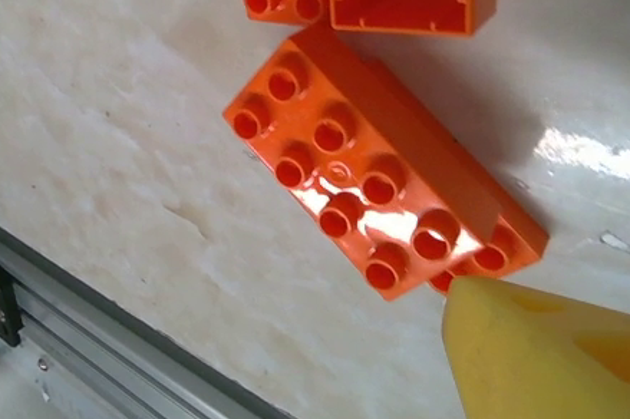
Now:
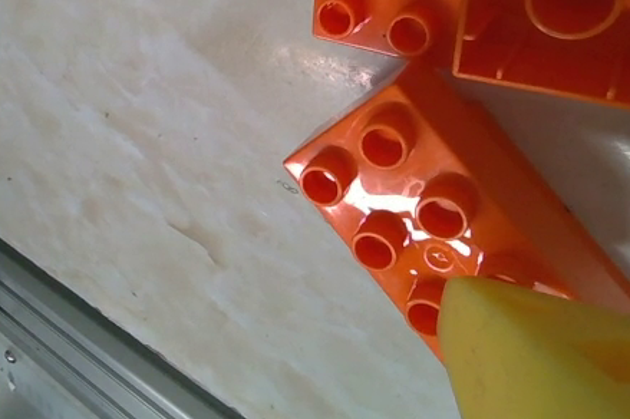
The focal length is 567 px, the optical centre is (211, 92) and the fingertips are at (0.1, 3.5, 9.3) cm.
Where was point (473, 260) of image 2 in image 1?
[359, 169]
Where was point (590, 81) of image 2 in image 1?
[421, 19]
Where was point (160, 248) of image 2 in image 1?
[159, 231]
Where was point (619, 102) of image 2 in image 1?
[440, 31]
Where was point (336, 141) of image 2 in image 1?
[254, 89]
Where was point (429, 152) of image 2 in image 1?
[319, 88]
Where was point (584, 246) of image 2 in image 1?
[462, 164]
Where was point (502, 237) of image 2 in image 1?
[376, 148]
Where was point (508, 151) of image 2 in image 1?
[397, 93]
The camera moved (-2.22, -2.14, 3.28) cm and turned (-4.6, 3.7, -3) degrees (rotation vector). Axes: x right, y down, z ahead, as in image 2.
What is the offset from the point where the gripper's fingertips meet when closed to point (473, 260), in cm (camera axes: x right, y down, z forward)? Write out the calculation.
In image 1: (359, 169)
Lens distortion: small
Without the rotation = (359, 169) rotated by (4.6, -3.7, 3) degrees = (317, 129)
Shift in x = 317 - 473 = -156 px
Pixels from centre = 317 - 211 = 106 px
Depth = (focal length * move right - pixels from centre * move ahead) / shift = (567 * (-2.22) - 106 * 3.28) / (-156) = (-1258.74 - 347.68) / (-156) = -1606.42 / (-156) = 10.3 cm
Right of the camera = (x - centre x) * depth / focal length = (473 - 211) * 10.3 / 567 = 4.8 cm
Down from the camera = (y - centre y) * depth / focal length = (260 - 92) * 10.3 / 567 = 3.1 cm
From the fingertips = (right, down, depth) - fingertips = (4.8, 3.1, 10.3) - (0.1, 3.5, 9.3) = (4.7, -0.4, 1.0) cm
Would the fingertips close on that exact spot? maybe
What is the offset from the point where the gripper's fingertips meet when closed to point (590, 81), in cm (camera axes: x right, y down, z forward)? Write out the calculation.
In image 1: (421, 19)
Lens distortion: small
Without the rotation = (421, 19) rotated by (4.6, -3.7, 3) degrees = (387, -16)
Shift in x = 387 - 590 = -203 px
Pixels from centre = 387 - 211 = 176 px
Depth = (focal length * move right - pixels from centre * move ahead) / shift = (567 * (-2.22) - 176 * 3.28) / (-203) = (-1258.74 - 577.28) / (-203) = -1836.02 / (-203) = 9.0 cm
Right of the camera = (x - centre x) * depth / focal length = (590 - 211) * 9.0 / 567 = 6.0 cm
Down from the camera = (y - centre y) * depth / focal length = (81 - 92) * 9.0 / 567 = -0.2 cm
From the fingertips = (right, down, depth) - fingertips = (6.0, -0.2, 9.0) - (0.1, 3.5, 9.3) = (5.9, -3.7, -0.3) cm
Would the fingertips close on that exact spot? no
